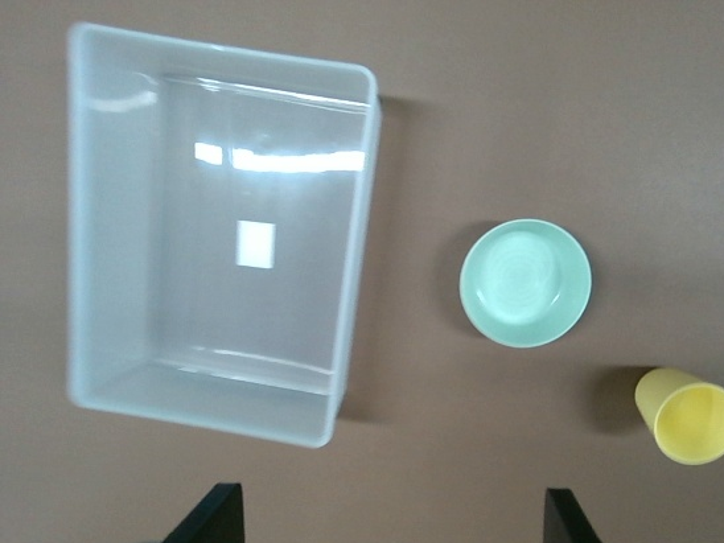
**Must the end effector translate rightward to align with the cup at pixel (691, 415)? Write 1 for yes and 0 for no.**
1

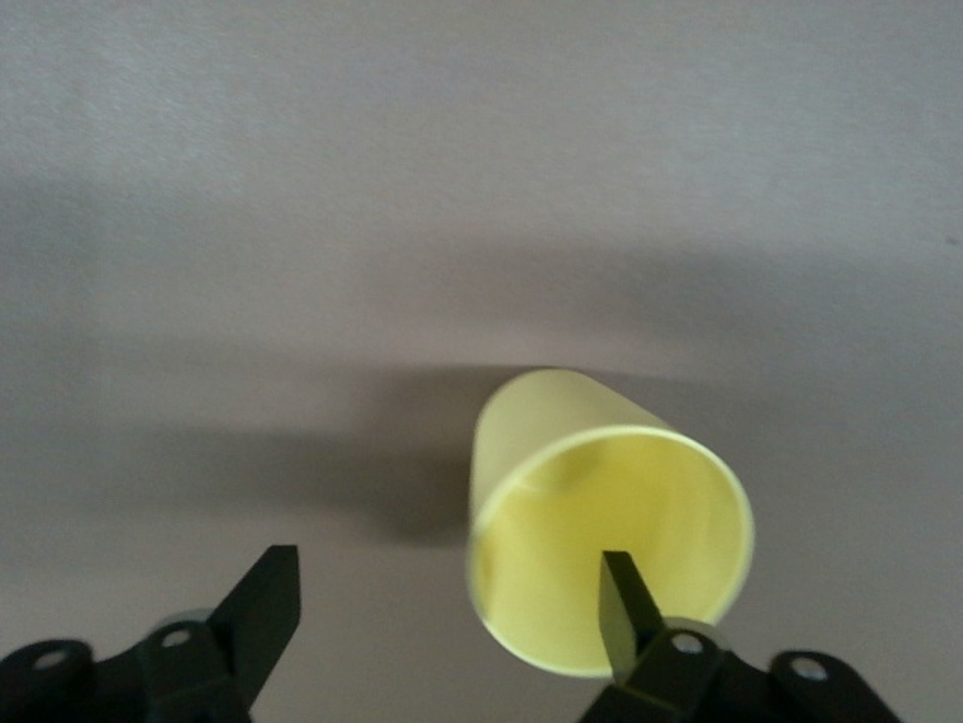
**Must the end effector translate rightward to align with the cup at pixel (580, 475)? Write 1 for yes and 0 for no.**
1

